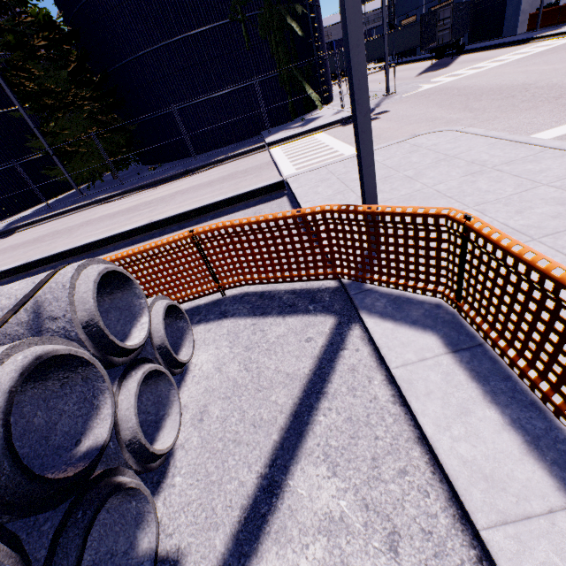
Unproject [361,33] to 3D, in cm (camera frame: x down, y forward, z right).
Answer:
(-265, 300, 83)

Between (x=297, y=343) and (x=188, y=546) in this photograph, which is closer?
(x=188, y=546)

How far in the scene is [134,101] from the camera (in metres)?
19.1

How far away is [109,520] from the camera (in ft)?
7.65

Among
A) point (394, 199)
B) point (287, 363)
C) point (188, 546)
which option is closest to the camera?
point (188, 546)

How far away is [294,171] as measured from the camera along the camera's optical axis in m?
10.4

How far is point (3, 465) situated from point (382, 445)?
8.26ft

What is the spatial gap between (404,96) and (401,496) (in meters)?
19.9

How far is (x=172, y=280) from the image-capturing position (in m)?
4.64

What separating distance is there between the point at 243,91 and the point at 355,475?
21299 millimetres

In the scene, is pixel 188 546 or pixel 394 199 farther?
pixel 394 199

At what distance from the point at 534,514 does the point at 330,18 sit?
90.2 m

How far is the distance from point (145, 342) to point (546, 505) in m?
3.59

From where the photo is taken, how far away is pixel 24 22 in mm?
16391

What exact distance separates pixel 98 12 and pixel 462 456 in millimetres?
25132

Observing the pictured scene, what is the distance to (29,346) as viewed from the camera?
184 cm

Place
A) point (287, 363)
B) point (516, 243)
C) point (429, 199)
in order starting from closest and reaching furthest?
point (516, 243), point (287, 363), point (429, 199)

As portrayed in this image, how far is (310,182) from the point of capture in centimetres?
803

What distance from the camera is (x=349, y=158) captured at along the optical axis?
29.0 ft

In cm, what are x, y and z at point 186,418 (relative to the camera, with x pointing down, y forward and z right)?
(152, 316, -108)

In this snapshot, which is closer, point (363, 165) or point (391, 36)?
point (363, 165)

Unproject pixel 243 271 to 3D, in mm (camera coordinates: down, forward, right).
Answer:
(-181, 4637, -645)

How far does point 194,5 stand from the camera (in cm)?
1562
